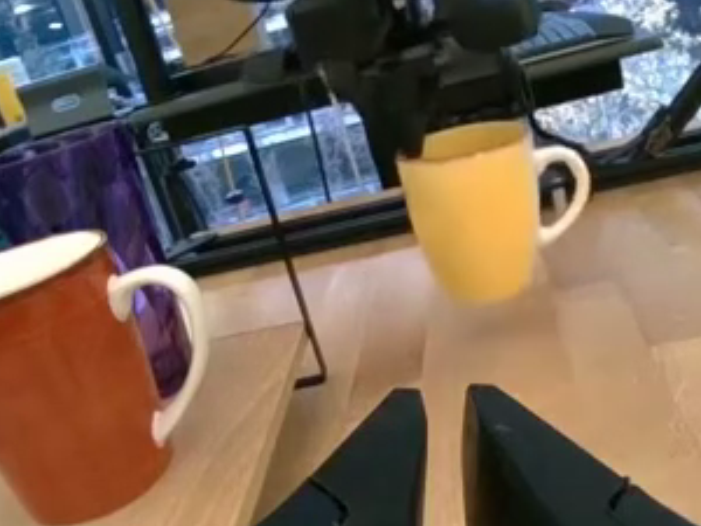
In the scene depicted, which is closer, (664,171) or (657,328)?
(657,328)

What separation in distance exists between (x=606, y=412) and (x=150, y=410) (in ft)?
0.751

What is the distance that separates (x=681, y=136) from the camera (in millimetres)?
728

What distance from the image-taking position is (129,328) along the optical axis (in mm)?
345

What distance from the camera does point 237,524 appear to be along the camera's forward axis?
12.39 inches

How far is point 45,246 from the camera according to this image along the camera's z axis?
361 millimetres

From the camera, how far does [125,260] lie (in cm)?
43.2

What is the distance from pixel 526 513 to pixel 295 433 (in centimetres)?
39.0

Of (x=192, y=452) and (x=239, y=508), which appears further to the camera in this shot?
(x=192, y=452)

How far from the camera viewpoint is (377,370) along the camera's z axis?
49.7cm

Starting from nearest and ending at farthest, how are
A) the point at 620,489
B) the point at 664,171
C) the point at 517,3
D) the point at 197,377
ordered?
the point at 620,489 < the point at 197,377 < the point at 517,3 < the point at 664,171

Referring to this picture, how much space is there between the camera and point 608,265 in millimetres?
553

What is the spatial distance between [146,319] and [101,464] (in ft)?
0.401

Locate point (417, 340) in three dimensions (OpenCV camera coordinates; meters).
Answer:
(0.047, 0.054, 0.525)

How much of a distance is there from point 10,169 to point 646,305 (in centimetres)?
38.7

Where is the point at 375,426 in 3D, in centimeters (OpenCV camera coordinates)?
(0.3, 1.9, 8.9)

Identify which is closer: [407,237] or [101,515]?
[101,515]

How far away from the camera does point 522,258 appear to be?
502mm

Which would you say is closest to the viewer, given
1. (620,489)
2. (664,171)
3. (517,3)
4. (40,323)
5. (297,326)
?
(620,489)

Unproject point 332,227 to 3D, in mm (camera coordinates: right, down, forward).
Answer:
(-17, -35, 780)

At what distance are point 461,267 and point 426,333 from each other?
57mm

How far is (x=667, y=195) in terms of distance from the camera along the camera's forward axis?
652 mm

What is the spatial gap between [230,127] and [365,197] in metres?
0.358
